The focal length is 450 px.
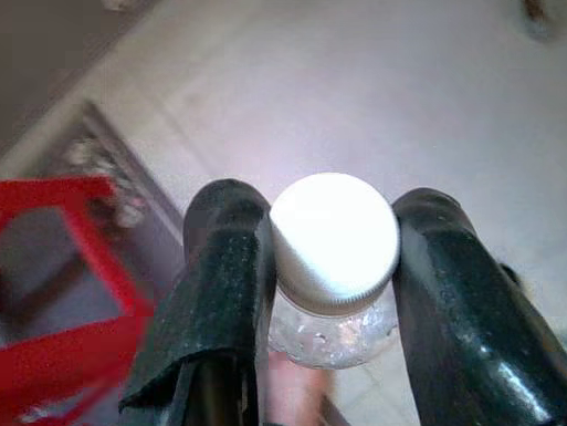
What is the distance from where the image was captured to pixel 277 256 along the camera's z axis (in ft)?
0.287

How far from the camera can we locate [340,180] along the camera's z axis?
0.092 m

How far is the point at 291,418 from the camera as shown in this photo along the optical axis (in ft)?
2.134

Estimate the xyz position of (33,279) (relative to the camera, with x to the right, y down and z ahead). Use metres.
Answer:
(-0.464, 0.122, 0.850)

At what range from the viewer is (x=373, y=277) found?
0.085 meters

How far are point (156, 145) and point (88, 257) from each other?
234 mm

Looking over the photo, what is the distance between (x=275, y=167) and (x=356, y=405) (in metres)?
0.393

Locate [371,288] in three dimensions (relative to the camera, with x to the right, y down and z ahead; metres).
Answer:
(0.017, 0.014, 0.084)

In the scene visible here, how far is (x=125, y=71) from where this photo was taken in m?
0.834

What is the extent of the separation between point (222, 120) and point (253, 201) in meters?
0.717

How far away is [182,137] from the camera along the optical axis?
79.6 centimetres

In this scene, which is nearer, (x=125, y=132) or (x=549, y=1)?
(x=549, y=1)

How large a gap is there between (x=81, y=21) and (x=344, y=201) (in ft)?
3.100

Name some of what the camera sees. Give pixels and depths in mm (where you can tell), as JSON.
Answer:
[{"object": "clear plastic bottle", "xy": [329, 332]}, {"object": "white screw cap", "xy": [334, 234], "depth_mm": 88}]

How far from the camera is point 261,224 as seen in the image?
82 millimetres

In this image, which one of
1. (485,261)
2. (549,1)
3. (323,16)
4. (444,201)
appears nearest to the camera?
(485,261)

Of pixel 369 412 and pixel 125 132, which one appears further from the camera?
pixel 125 132

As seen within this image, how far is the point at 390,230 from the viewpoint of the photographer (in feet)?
0.284
